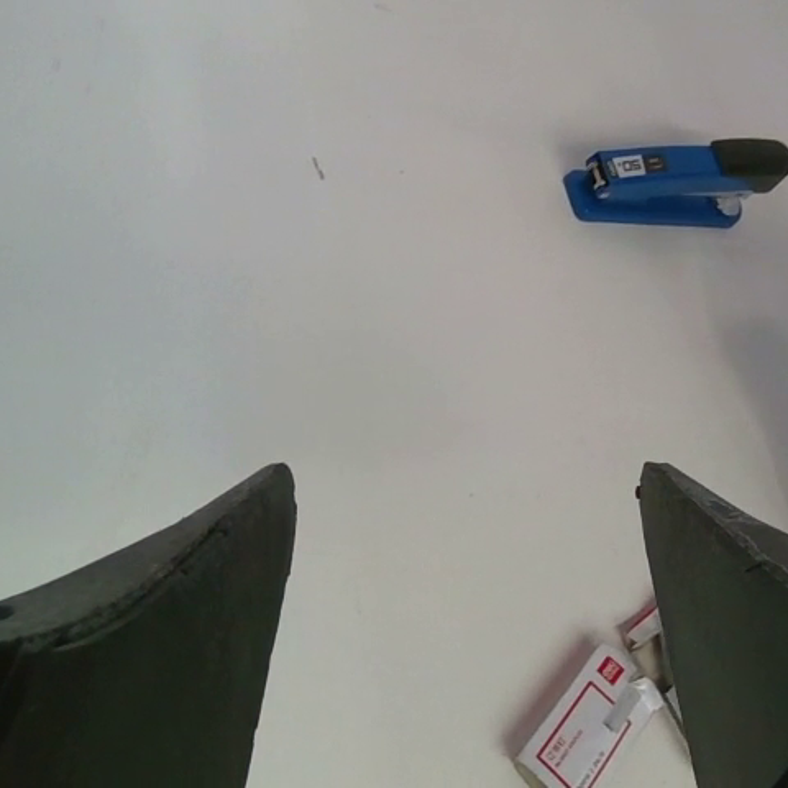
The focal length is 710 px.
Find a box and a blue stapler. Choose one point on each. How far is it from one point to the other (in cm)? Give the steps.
Box: at (609, 701), depth ≈ 31.1 cm
Blue stapler: at (673, 184), depth ≈ 42.3 cm
Offset in the image plane ≈ 26.8 cm
Depth offset = 42.3 - 31.1 = 11.2 cm
Distance = √(offset in the image plane² + depth offset²) = √(26.8² + 11.2²) = 29.0 cm
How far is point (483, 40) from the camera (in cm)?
44.3
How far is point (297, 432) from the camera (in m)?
0.301
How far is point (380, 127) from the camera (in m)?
0.379
